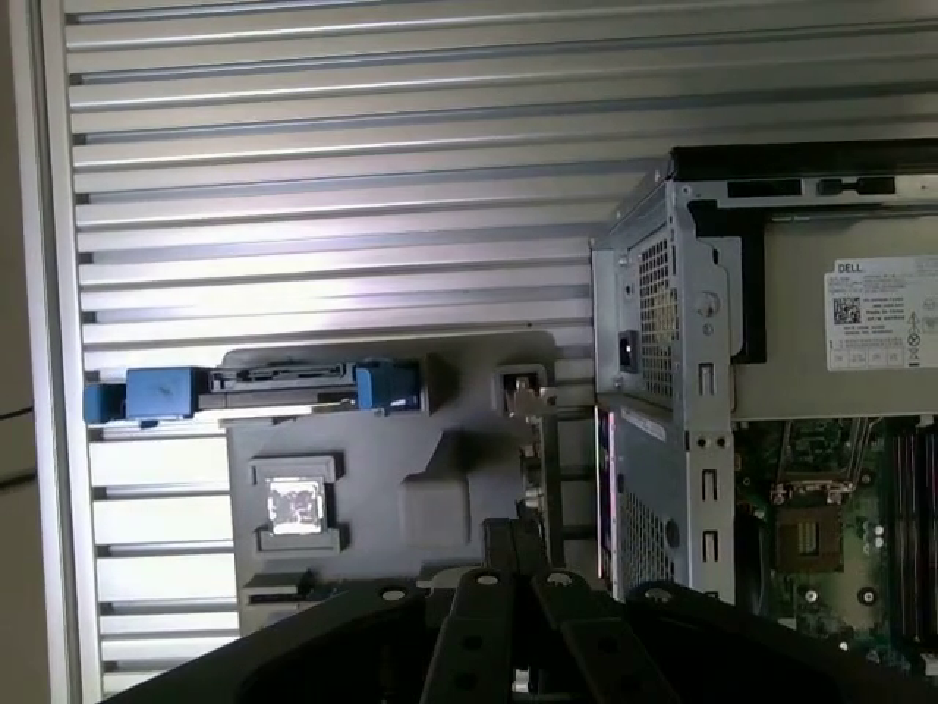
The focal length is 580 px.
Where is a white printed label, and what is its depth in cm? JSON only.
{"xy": [881, 301], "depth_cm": 21.8}
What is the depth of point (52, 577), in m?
0.388
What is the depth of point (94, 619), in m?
0.389
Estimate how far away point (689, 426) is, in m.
0.206
